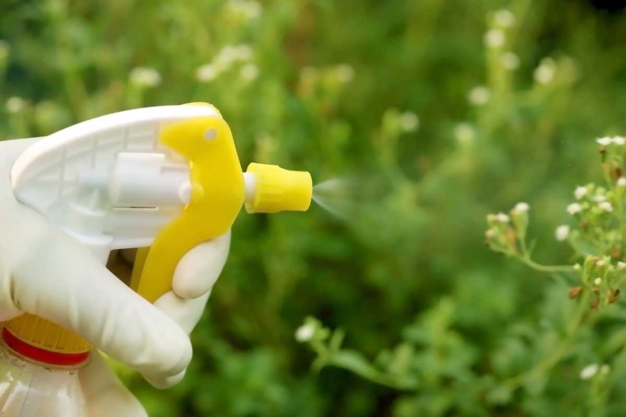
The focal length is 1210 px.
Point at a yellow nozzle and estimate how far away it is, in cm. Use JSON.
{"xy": [277, 189], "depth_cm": 50.6}
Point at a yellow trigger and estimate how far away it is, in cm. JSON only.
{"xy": [202, 204], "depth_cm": 49.1}
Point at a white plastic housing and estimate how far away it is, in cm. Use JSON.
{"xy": [109, 177], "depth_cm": 47.8}
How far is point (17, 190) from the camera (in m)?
0.47
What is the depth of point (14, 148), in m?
0.49
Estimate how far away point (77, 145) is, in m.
0.47
